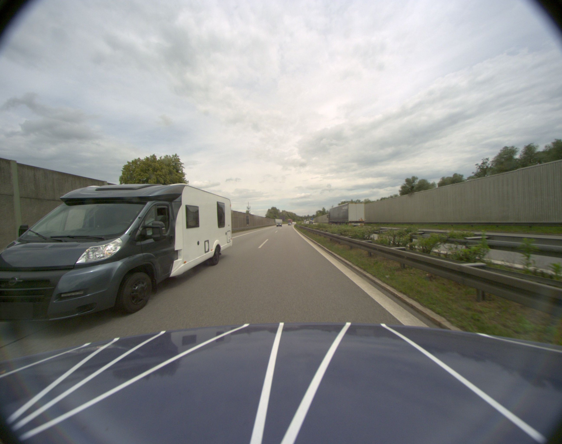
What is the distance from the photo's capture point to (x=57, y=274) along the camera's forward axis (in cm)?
293

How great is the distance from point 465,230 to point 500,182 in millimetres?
4455

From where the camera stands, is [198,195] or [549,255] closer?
[549,255]

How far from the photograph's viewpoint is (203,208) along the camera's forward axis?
245 inches

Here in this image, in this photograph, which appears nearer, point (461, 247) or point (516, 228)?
point (461, 247)

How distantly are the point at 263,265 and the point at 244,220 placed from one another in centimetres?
4189

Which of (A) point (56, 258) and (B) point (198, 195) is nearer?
(A) point (56, 258)

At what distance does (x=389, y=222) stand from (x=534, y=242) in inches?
812

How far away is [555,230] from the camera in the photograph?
1151 centimetres

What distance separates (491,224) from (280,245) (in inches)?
636

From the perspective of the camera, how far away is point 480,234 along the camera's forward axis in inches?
571

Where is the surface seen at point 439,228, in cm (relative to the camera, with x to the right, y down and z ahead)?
(1563, 40, 1965)

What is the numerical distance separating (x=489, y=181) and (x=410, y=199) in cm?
1064

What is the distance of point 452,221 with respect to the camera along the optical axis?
20.7m

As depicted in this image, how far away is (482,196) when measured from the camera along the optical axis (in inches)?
684

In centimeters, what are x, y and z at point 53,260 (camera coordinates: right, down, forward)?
(-357, 57, 308)

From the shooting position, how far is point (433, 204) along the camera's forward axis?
75.8 feet

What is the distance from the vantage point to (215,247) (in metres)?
7.76

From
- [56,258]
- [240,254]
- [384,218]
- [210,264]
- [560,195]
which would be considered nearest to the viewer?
[56,258]

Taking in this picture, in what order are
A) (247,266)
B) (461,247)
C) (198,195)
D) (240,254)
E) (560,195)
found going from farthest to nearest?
(560,195)
(240,254)
(247,266)
(198,195)
(461,247)

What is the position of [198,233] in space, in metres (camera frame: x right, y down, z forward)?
(-2.45, 0.27, 5.77)

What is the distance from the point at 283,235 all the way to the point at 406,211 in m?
18.7

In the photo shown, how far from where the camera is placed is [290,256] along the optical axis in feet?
31.3
